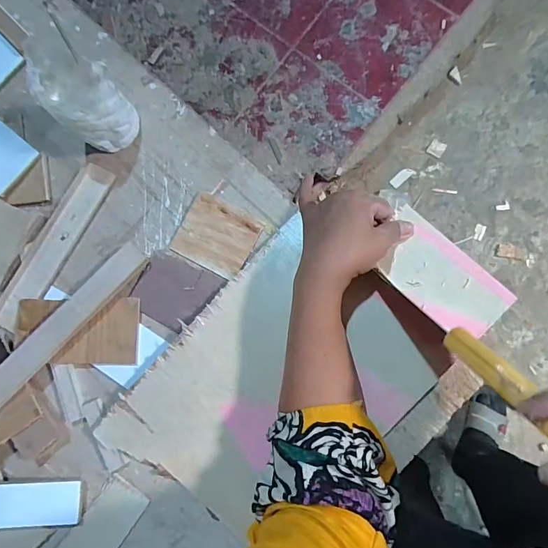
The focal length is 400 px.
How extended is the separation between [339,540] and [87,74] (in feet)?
1.459

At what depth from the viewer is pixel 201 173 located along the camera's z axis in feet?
1.481

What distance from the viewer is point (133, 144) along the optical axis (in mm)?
467

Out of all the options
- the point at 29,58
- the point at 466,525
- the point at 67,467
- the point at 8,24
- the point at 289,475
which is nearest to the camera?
the point at 289,475

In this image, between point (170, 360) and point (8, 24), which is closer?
point (170, 360)

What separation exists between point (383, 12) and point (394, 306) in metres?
0.960

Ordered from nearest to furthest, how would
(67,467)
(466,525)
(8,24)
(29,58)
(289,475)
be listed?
(289,475) < (29,58) < (67,467) < (8,24) < (466,525)

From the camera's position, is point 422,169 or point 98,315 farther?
point 422,169

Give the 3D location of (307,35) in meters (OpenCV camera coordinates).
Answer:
(0.088, -0.615, 1.069)

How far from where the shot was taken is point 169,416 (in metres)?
0.408

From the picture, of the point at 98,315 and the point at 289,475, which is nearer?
the point at 289,475

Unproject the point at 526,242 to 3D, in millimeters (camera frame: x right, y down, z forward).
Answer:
(670, -81, 1031)

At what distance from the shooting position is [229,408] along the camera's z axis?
40.4 cm

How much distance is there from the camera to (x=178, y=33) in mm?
1129

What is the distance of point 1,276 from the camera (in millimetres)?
459

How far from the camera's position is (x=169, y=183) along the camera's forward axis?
45.8 cm

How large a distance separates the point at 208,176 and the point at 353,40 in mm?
820

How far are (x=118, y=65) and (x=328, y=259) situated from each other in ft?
1.121

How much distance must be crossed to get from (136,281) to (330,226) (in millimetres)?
223

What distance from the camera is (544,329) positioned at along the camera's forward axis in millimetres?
1001

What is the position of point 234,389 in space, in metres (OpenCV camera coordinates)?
(-0.040, 0.118, 0.406)

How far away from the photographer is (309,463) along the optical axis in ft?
1.042

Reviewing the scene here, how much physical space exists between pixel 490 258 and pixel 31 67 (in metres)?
1.044
